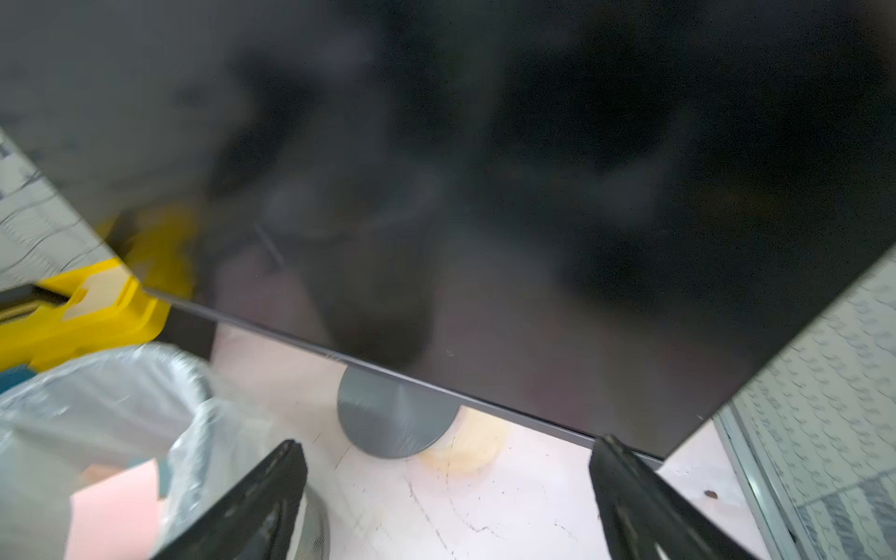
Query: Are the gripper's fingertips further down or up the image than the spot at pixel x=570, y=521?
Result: Up
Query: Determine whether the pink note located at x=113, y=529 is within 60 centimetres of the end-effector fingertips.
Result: Yep
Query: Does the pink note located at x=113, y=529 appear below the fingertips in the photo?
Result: Yep
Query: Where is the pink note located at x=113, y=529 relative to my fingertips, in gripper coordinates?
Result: Left 24.9 centimetres, down 17.7 centimetres and forward 6.5 centimetres
